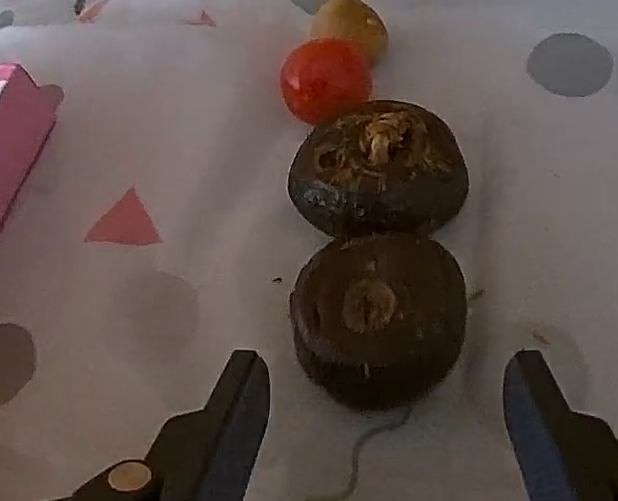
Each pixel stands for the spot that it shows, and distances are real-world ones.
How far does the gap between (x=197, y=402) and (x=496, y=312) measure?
0.261 feet

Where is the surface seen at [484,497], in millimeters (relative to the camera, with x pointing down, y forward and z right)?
(56, 119, 37)

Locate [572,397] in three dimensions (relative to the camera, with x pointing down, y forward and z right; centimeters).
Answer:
(3.6, 12.6, 6.1)

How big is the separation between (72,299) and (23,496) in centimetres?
6.3

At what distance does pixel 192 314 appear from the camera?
0.16 metres

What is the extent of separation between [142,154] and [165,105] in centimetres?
2.3

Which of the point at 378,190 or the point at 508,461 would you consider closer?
the point at 508,461

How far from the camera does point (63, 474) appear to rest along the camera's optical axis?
14.1 cm

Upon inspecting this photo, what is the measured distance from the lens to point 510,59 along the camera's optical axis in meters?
0.19

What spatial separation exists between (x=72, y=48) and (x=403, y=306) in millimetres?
195

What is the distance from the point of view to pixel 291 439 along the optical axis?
0.445 ft

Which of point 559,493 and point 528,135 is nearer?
point 559,493

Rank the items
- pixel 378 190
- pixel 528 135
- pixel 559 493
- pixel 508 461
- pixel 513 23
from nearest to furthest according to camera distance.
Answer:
pixel 559 493
pixel 508 461
pixel 378 190
pixel 528 135
pixel 513 23

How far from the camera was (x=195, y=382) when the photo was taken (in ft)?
0.49

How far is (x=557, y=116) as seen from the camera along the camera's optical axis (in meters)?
0.17

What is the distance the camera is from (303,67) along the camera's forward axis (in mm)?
178

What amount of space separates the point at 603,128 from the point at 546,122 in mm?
18

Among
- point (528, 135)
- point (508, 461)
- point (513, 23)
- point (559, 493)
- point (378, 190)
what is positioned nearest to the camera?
point (559, 493)

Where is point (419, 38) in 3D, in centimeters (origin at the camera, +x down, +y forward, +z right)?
(-7.7, 20.0, 3.9)

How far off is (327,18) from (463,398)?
13.1cm

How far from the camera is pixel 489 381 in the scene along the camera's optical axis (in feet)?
0.44

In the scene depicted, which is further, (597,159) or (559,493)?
(597,159)

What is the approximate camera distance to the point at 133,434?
144 mm
